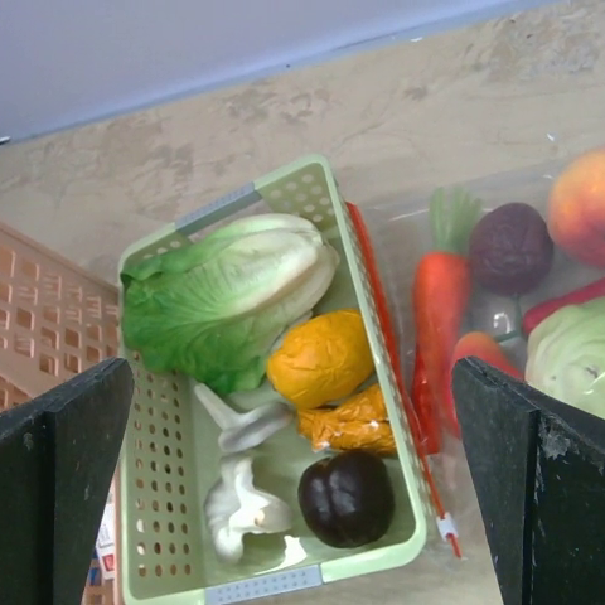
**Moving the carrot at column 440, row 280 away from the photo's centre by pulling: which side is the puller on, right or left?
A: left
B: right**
B

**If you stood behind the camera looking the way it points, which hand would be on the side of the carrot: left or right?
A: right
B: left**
A

